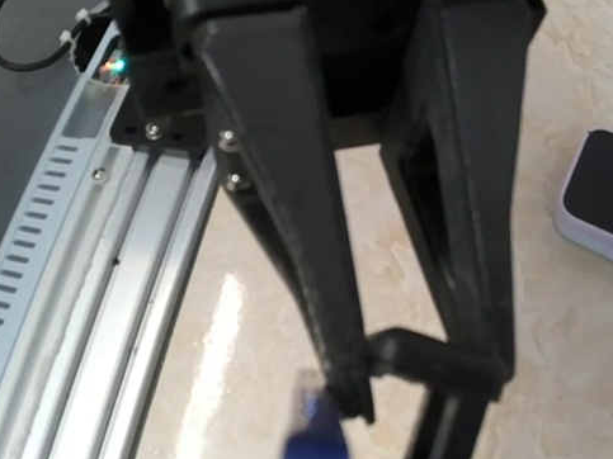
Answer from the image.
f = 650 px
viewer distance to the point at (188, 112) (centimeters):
15.9
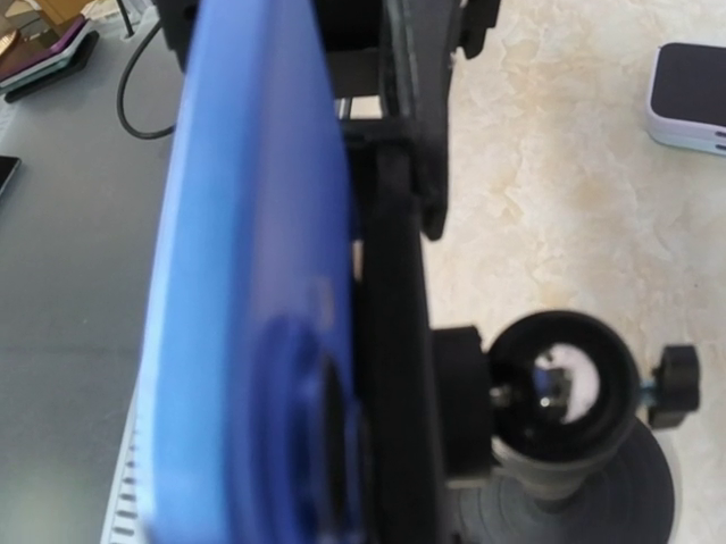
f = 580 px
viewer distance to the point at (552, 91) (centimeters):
38.3
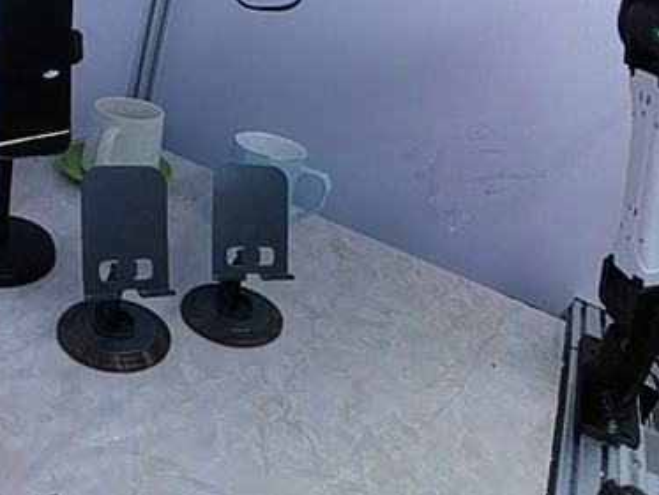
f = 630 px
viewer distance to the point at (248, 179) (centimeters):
52.1
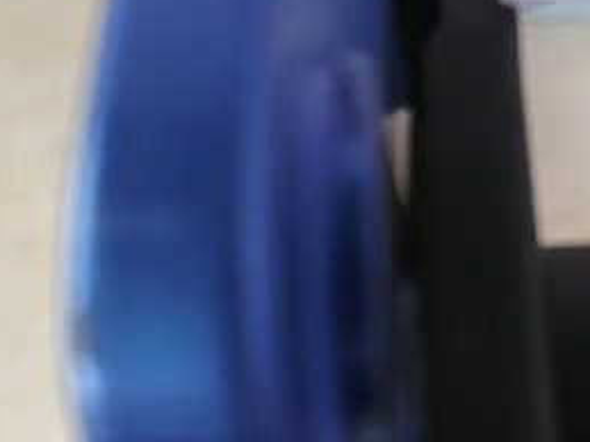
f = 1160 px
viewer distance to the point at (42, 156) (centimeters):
45.7
